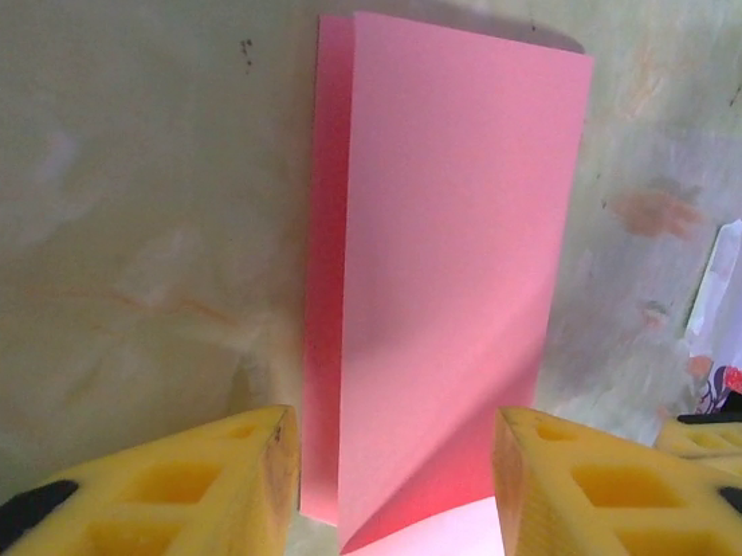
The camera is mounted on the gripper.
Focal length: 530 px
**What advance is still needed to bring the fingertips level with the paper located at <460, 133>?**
around 3.3 centimetres

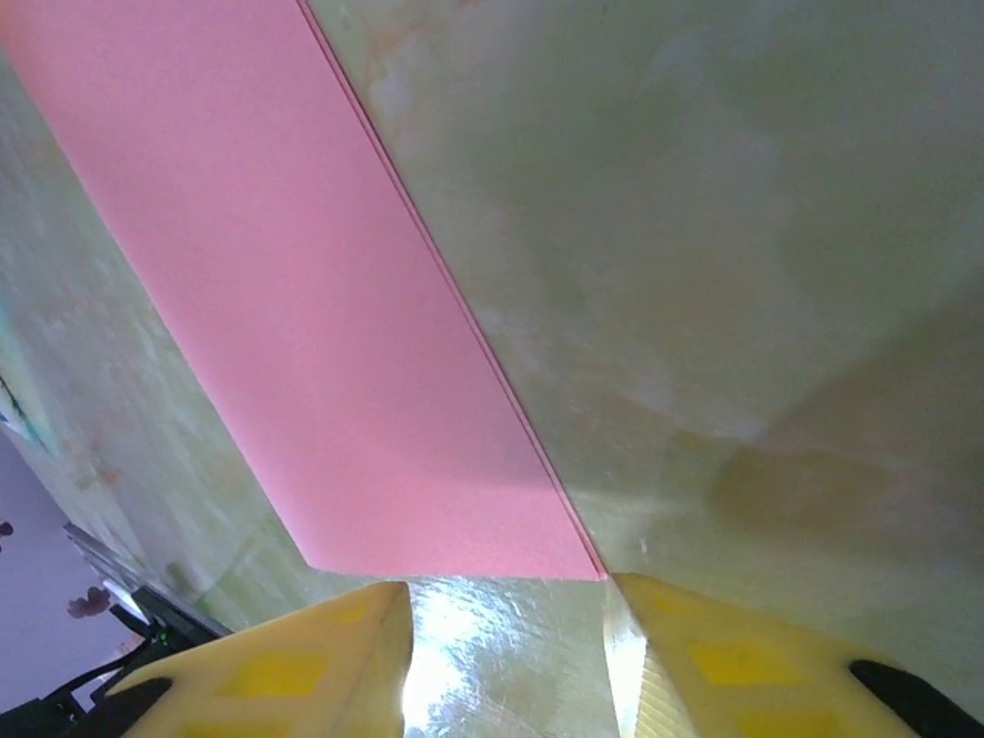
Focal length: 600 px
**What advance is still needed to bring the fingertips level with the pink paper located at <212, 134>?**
around 4.3 centimetres

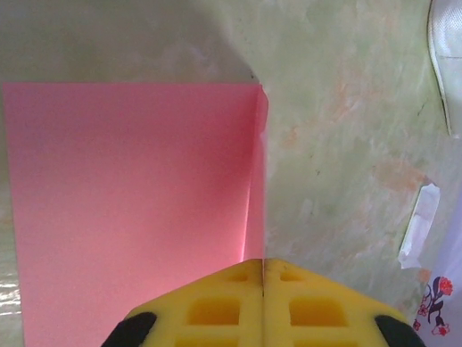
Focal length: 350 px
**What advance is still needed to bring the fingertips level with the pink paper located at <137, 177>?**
around 3.2 centimetres

